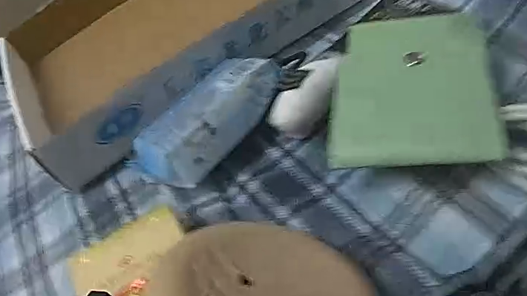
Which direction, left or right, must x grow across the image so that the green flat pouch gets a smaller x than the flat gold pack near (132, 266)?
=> Left
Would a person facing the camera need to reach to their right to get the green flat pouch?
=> No
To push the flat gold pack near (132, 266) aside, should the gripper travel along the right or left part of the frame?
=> Left
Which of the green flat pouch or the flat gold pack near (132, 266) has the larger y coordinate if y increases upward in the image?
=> The green flat pouch
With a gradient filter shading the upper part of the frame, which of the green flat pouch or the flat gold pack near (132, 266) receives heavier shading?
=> The green flat pouch
